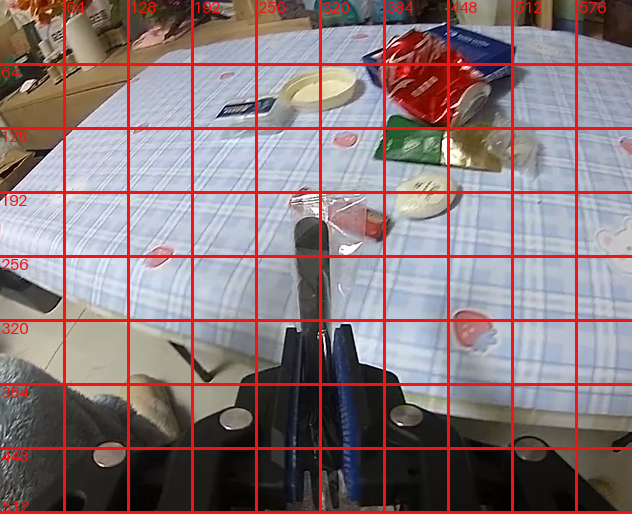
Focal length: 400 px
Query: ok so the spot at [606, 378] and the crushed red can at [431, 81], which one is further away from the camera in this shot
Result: The crushed red can at [431, 81]
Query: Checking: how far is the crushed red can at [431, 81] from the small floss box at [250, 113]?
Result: Approx. 193 mm
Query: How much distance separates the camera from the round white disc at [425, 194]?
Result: Approx. 297 mm
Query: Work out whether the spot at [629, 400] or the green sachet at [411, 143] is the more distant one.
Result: The green sachet at [411, 143]
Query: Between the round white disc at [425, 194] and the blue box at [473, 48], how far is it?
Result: Approx. 240 mm
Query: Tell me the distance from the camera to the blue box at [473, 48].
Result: Approx. 399 mm
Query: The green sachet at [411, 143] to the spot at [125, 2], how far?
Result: Approx. 1250 mm
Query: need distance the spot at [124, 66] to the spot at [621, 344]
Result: Approx. 1209 mm
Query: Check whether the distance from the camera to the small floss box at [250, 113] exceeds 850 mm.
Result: Nope
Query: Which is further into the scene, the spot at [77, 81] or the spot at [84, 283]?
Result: The spot at [77, 81]
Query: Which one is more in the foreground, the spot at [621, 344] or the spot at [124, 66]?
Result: The spot at [621, 344]
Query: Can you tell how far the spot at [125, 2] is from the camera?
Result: Approx. 1041 mm
